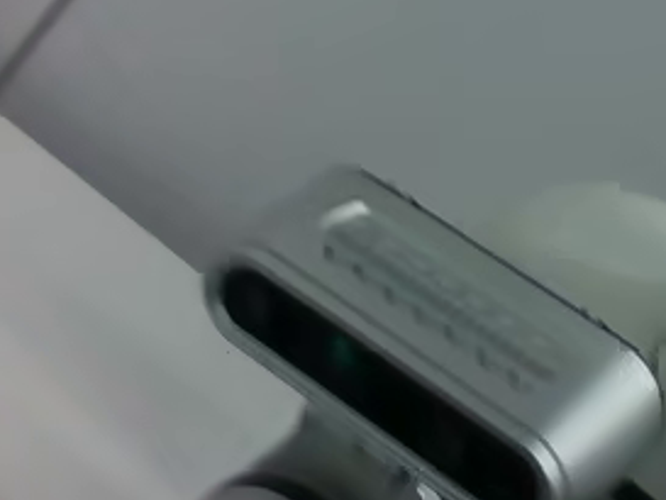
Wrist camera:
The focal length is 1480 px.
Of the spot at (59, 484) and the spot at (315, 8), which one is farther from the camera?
the spot at (315, 8)
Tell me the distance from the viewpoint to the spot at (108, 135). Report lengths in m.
about 0.812 m
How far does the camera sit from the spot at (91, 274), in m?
about 0.704 m
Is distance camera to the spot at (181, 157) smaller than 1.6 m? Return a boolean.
true
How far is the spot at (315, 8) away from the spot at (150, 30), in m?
about 0.088 m
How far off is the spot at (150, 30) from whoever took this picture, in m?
about 0.785 m
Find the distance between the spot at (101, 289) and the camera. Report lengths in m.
about 0.701 m
